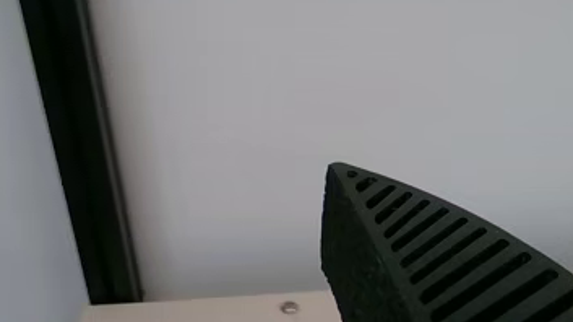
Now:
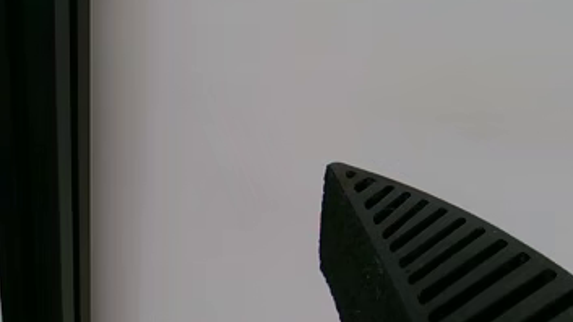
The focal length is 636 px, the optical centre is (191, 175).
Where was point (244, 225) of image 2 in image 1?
[226, 107]
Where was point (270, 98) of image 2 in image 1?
[223, 10]
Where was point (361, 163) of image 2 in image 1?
[295, 39]
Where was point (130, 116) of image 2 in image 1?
[128, 49]
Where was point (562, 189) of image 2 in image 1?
[426, 20]
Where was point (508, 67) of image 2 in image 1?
out of view
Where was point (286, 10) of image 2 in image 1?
out of view
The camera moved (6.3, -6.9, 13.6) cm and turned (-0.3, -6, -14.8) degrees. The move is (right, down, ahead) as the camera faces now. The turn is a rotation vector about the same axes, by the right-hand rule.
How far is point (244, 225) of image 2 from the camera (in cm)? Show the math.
Match in image 1: (226, 107)
Lens distortion: small
Without the rotation = (226, 107) rotated by (0.3, 6, 14.8) degrees = (310, 123)
Shift in y = 123 - 225 = -102 px
Pixels from centre = 123 - 175 = -52 px
Depth = (focal length * move down - pixels from centre * move ahead) / shift = (636 * (-6.9) - (-52) * 13.6) / (-102) = (-4388.4 - (-707.2)) / (-102) = -3681.2 / (-102) = 36.1 cm
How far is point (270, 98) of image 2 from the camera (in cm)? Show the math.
Match in image 1: (223, 10)
Lens distortion: small
Without the rotation = (223, 10) rotated by (0.3, 6, 14.8) degrees = (332, 27)
Shift in y = 27 - 98 = -71 px
Pixels from centre = 27 - 175 = -148 px
Depth = (focal length * move down - pixels from centre * move ahead) / shift = (636 * (-6.9) - (-148) * 13.6) / (-71) = (-4388.4 - (-2012.8)) / (-71) = -2375.6 / (-71) = 33.5 cm
